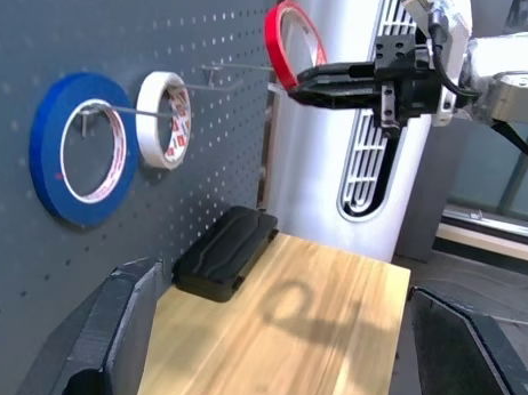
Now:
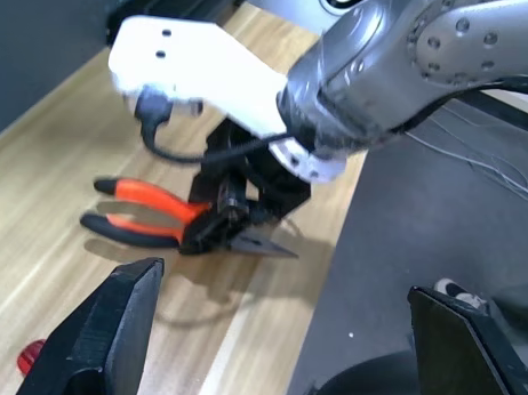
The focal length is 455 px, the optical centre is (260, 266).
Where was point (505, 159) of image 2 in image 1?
out of view
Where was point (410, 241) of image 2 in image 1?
out of view
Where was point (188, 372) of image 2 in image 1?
out of view
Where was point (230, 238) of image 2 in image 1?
out of view
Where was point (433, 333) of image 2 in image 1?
on the gripper
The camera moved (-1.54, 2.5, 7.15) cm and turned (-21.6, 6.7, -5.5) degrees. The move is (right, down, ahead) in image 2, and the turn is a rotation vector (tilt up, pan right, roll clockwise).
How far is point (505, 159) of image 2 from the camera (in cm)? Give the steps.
Same point in image 1: out of view, so can't triangulate
Depth by eye ≈ 154.3 cm
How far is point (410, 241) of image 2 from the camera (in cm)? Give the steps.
Same point in image 1: out of view, so can't triangulate
Depth by eye ≈ 121.7 cm
